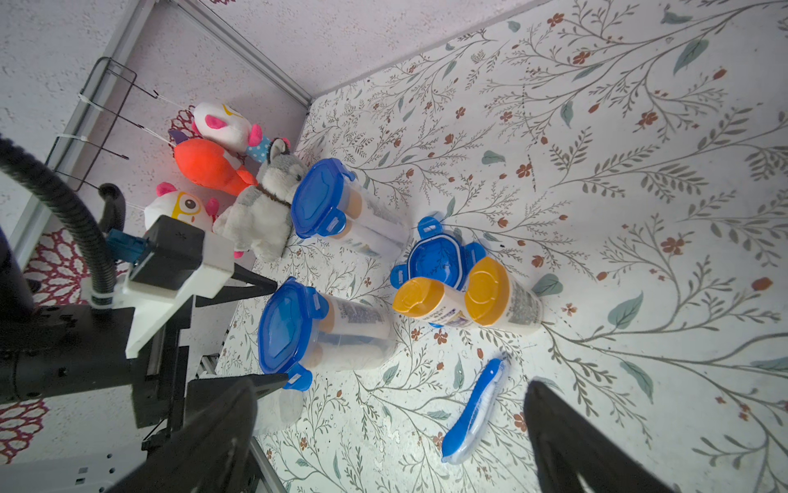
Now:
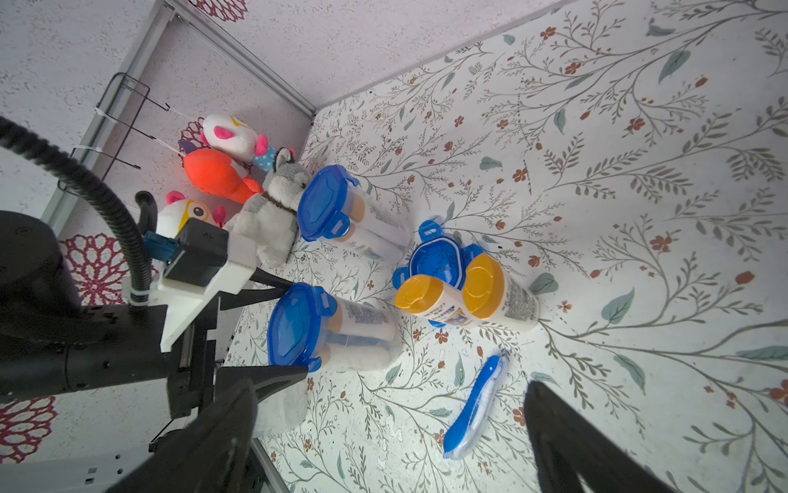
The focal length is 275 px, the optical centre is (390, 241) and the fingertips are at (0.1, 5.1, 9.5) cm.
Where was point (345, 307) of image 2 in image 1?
[338, 307]
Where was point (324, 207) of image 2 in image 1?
[319, 203]
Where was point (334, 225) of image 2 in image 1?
[330, 222]
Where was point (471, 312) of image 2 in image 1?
[474, 318]
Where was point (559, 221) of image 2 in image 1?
[565, 220]
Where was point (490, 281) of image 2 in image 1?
[494, 287]
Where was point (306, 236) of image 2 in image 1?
[301, 233]
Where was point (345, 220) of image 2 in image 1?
[341, 216]
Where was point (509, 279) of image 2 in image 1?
[513, 282]
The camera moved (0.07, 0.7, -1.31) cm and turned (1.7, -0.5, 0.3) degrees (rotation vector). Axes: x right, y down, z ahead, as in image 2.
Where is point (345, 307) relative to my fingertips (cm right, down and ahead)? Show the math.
In image 1: (338, 307)
Lens distortion: small
With the camera's turn undone = (338, 307) rotated by (-1.7, 0.5, -0.3) degrees = (340, 316)
Shift in y = 316 - 307 = 9 px, too small to triangulate
Depth ~ 31.2 cm
Right of the camera ~ -5.1 cm
Down from the camera ~ 6.9 cm
Offset = (right, down, depth) - fingertips = (-5.1, 6.9, 31.2) - (0.1, 5.1, 9.5) = (-5.2, 1.8, 21.7) cm
Between the fingers? no
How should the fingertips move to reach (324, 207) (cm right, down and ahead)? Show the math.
In image 1: (319, 203)
Lens distortion: small
With the camera's turn undone = (319, 203) rotated by (-1.7, 0.5, -0.3) degrees = (322, 212)
Shift in y = 212 - 207 = 5 px, too small to triangulate
Depth ~ 31.2 cm
Right of the camera ~ -7.6 cm
Down from the camera ~ -3.6 cm
Offset = (right, down, depth) - fingertips = (-7.6, -3.6, 31.2) - (0.1, 5.1, 9.5) = (-7.7, -8.7, 21.7) cm
Between the fingers? no
